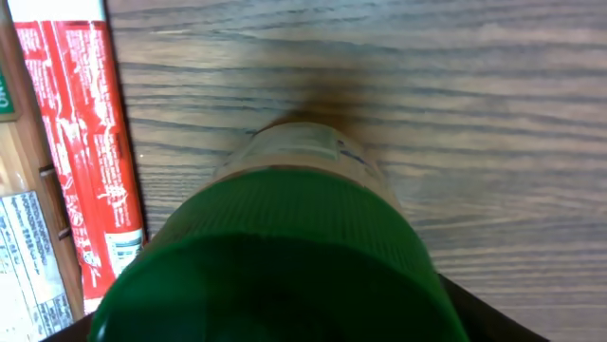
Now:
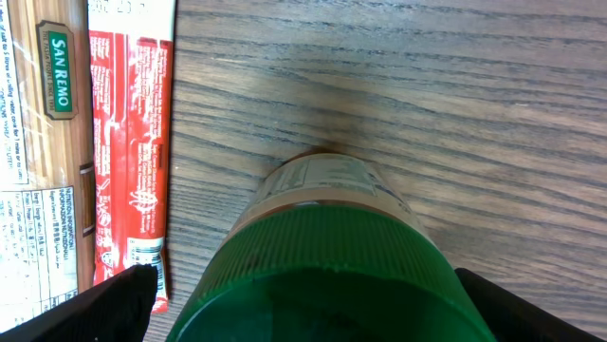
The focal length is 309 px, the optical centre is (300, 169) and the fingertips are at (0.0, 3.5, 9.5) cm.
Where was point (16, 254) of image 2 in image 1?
out of view
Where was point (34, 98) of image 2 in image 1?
out of view
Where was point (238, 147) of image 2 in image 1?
[199, 124]
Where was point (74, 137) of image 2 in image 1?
[25, 139]
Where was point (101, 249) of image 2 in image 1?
[80, 250]
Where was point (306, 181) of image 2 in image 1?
[265, 149]
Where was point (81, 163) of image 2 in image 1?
[39, 166]
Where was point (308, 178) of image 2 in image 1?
[268, 145]
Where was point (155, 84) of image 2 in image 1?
[96, 69]
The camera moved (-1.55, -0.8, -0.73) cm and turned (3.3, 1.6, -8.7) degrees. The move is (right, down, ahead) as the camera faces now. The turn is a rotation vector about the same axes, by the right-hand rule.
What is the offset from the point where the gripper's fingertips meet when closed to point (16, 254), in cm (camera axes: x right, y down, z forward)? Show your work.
Match in image 1: out of view, so can't triangulate
Depth: about 11.7 cm
Right of the camera = (x - centre x) * depth / focal length = (16 - 300) * 11.7 / 309 = -10.8 cm
Down from the camera = (y - centre y) * depth / focal length = (254 - 169) * 11.7 / 309 = 3.2 cm
Offset = (right, down, depth) - fingertips = (-10.8, 3.2, 11.7) - (0.0, 3.5, 9.5) = (-10.8, -0.3, 2.2) cm
Is that point where the fingertips would close? no
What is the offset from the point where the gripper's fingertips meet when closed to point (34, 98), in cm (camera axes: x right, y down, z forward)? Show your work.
Match in image 1: out of view, so can't triangulate
Depth: about 10.6 cm
Right of the camera: about -9.3 cm
Down from the camera: about -2.5 cm
Offset = (right, down, depth) - fingertips = (-9.3, -2.5, 10.6) - (0.0, 3.5, 9.5) = (-9.3, -6.0, 1.1) cm
Is that point where the fingertips would close? no
